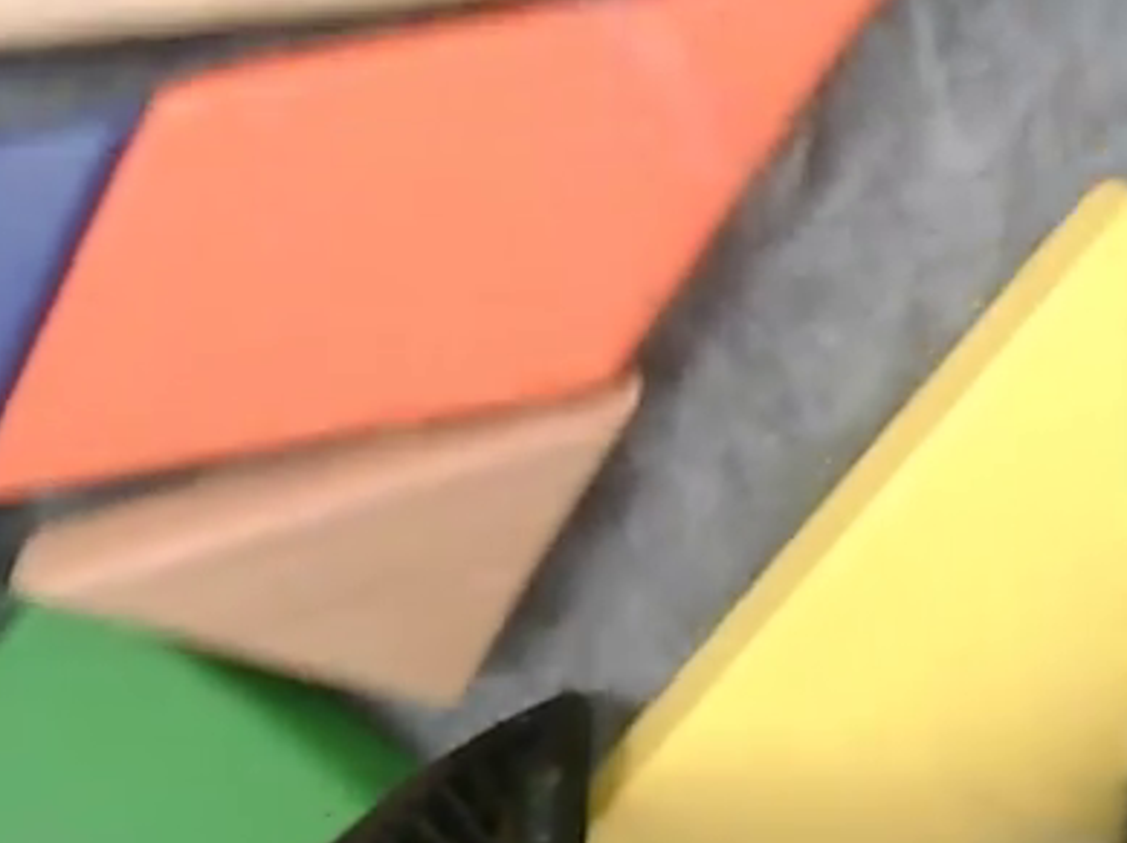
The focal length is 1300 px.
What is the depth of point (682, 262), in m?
0.09
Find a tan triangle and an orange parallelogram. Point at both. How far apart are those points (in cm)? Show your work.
Tan triangle: at (325, 543), depth ≈ 10.2 cm
Orange parallelogram: at (430, 233), depth ≈ 9.2 cm
Gap across the image ≈ 2.4 cm
Depth gap = 10.2 − 9.2 = 1.0 cm
Distance = √(gap across the image² + depth gap²) = √(2.4² + 1.0²) = 2.6 cm
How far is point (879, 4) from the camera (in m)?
0.09
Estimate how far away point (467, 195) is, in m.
0.09
